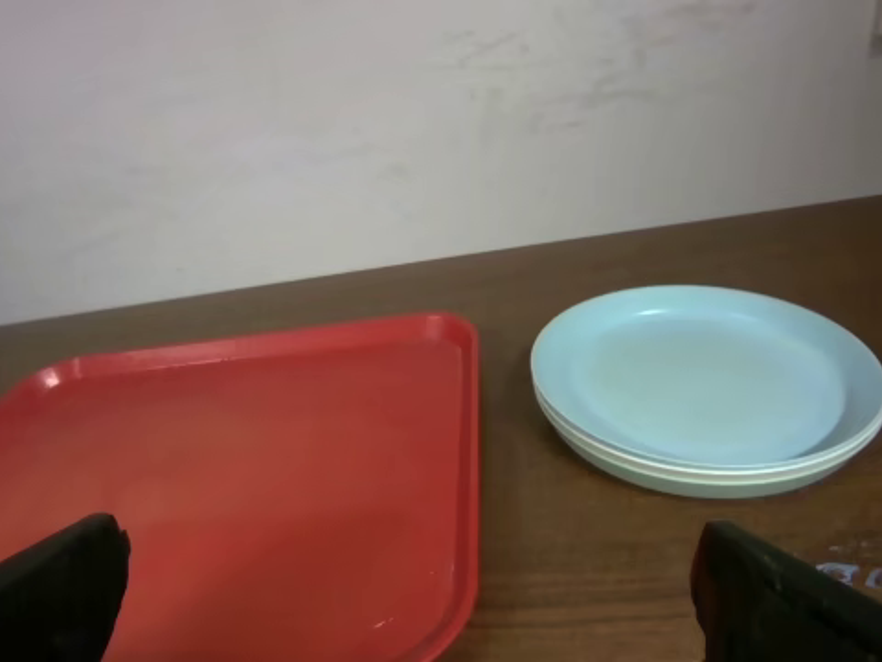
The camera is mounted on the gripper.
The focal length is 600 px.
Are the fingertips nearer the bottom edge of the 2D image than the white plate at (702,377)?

yes

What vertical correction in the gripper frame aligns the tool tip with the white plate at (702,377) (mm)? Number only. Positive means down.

112

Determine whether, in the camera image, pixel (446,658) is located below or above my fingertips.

below

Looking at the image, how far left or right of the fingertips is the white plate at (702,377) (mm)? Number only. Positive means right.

185

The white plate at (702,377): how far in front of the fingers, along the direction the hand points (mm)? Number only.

257

